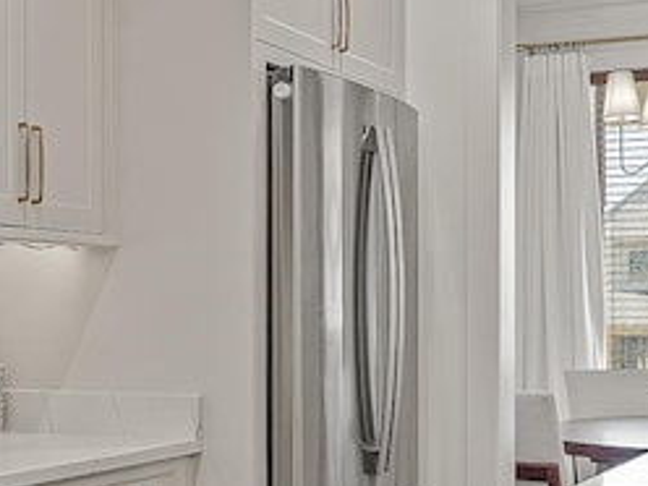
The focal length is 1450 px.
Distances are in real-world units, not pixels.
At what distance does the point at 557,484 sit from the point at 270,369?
240cm

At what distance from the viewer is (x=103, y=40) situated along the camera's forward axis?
3.49 metres

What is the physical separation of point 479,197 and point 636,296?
159 inches

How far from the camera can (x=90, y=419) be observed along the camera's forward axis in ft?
11.3

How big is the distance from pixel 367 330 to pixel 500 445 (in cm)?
72

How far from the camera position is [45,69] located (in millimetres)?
3241

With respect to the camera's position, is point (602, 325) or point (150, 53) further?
point (602, 325)

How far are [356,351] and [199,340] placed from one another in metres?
0.43

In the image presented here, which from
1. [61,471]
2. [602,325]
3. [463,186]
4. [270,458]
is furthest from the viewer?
[602,325]

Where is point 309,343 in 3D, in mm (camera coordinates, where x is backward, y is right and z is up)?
(-3409, -34, -237)

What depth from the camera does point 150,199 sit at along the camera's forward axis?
3468mm

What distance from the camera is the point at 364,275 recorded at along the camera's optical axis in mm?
3652

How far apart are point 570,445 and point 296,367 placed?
224cm

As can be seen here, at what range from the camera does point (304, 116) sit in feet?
11.2

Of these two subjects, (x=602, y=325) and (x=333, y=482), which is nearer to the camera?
(x=333, y=482)

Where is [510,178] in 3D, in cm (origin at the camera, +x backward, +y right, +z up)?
(-431, 54, 18)

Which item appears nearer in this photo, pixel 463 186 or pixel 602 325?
pixel 463 186

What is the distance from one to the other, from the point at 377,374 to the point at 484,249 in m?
0.68

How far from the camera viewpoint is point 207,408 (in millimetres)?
3366

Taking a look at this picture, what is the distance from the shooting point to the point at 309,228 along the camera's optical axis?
3421 mm

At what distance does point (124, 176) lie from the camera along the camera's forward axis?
350cm

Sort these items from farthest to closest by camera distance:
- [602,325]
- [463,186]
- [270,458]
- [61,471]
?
[602,325]
[463,186]
[270,458]
[61,471]

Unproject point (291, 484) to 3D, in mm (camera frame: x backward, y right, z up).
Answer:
(-3356, -75, -563)
